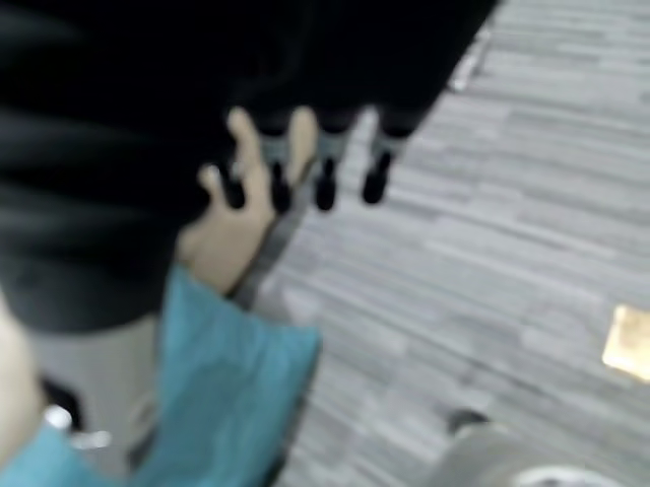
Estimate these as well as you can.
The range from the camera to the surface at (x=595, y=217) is 61 cm.
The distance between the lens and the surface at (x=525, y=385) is 53 cm.
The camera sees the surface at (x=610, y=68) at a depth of 75 cm.
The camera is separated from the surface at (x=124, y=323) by 7 cm.
